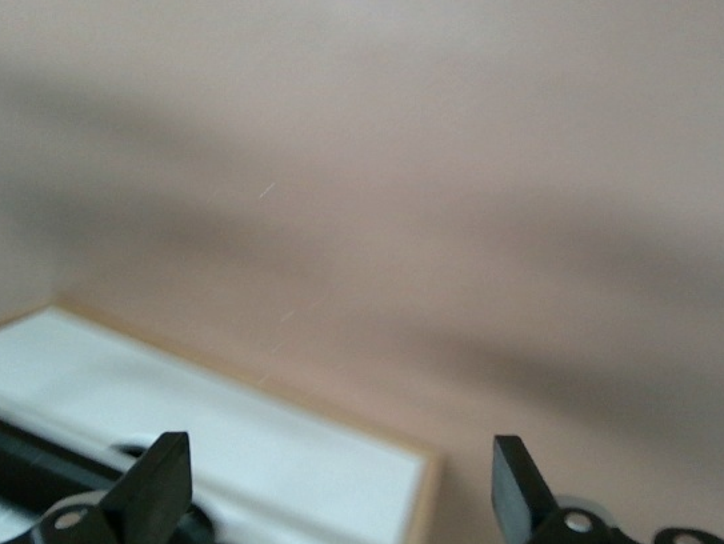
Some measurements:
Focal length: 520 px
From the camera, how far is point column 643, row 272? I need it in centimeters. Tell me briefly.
Seen from the camera, point column 643, row 272 lies at a depth of 29.6 centimeters.
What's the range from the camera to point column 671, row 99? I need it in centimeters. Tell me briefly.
The range from the camera to point column 671, row 99 is 26.5 centimeters.
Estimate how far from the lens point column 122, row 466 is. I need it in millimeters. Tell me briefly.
Along the camera's viewing axis, point column 122, row 466 is 268 millimeters out.
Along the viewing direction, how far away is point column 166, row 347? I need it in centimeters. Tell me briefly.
The depth of point column 166, row 347 is 40.7 centimeters.
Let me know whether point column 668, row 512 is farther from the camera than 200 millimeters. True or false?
true
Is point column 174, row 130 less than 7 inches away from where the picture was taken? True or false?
false
